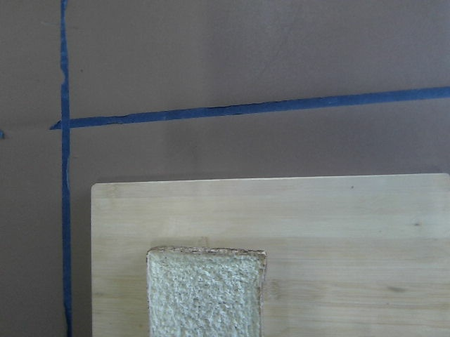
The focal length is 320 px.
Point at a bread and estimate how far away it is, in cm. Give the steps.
Position in the image: (205, 291)
Edge pixels: (148, 291), (261, 291)
Span in the image = 261 - 148 = 113 px
Physical span ≈ 10.6 cm
Depth = focal length × physical span / span in the image = 320 × 10.6 / 113 = 30.0 cm
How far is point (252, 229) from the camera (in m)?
0.308
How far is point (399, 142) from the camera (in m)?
0.301
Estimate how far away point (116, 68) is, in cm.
35.3
